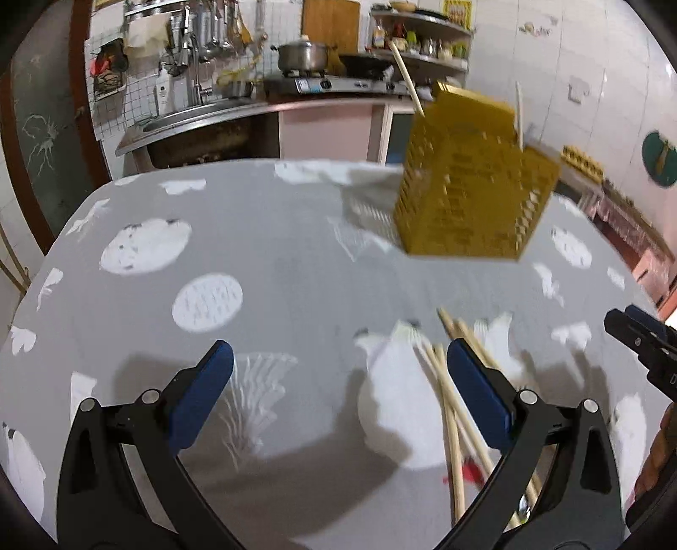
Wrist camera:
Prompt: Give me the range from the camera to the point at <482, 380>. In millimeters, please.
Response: About 75 mm.

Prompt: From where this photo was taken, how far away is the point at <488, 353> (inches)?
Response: About 6.9 in.

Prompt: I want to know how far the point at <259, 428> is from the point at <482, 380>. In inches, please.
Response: About 4.9 in.

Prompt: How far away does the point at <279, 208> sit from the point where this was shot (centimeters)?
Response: About 28.8 cm.

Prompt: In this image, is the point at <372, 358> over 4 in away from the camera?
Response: Yes.

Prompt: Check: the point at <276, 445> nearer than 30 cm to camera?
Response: Yes.

